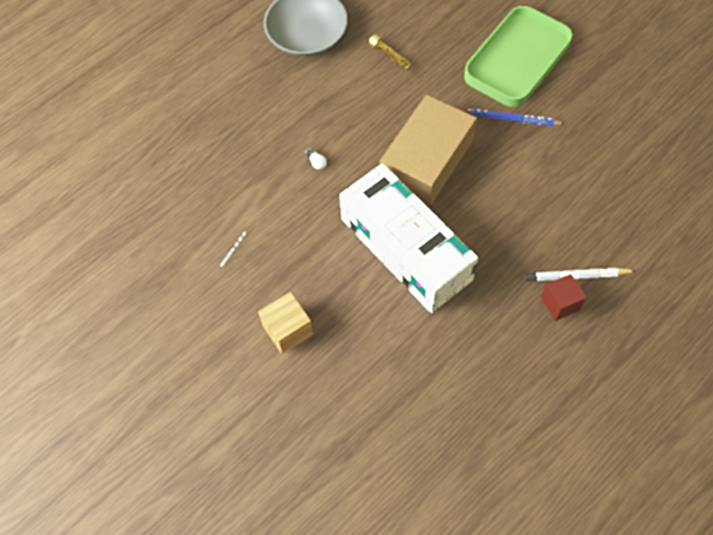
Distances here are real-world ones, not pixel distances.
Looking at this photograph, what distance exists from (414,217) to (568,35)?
16.45 inches

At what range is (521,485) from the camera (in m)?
0.989

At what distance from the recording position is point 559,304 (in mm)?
1044

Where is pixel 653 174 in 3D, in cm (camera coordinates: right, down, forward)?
(40.6, -12.7, 116.8)

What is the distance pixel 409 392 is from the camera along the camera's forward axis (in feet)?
3.418

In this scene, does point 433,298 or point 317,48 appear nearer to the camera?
point 433,298

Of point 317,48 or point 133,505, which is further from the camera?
point 317,48

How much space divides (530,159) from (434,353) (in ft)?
1.052

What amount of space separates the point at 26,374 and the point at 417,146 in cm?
58.7

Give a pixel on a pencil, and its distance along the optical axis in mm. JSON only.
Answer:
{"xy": [511, 117], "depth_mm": 1205}

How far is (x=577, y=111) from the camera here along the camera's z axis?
1.218 m

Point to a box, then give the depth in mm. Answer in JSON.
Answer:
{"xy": [408, 238], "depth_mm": 1060}

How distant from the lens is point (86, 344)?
3.551 ft

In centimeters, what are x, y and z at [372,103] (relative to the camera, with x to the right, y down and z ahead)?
(2.3, -23.9, 123.6)

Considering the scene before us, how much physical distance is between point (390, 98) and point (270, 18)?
22.6 cm

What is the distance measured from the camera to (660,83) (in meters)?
1.235

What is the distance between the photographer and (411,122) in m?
1.152

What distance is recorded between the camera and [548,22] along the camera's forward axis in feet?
4.196

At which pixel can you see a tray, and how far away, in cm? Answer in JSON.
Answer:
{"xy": [517, 56], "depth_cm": 126.1}
